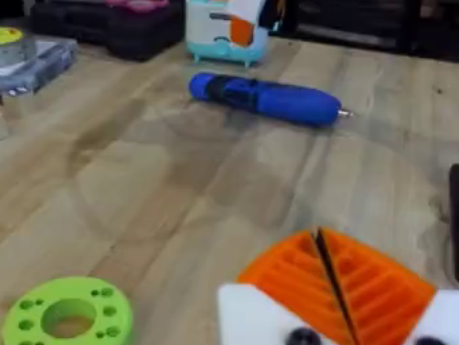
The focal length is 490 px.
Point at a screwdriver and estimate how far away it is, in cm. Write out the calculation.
Position in the image: (296, 104)
Edges: (190, 82), (351, 115)
Apparent size = √((351 - 190)² + (115 - 82)²) = 164 px
Real size ≈ 22.4 cm
Distance from the camera = focal length × real size / apparent size = 490 × 22.4 / 164 = 66.9 cm
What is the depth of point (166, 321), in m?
0.37
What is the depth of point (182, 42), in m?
0.89
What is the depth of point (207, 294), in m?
0.39
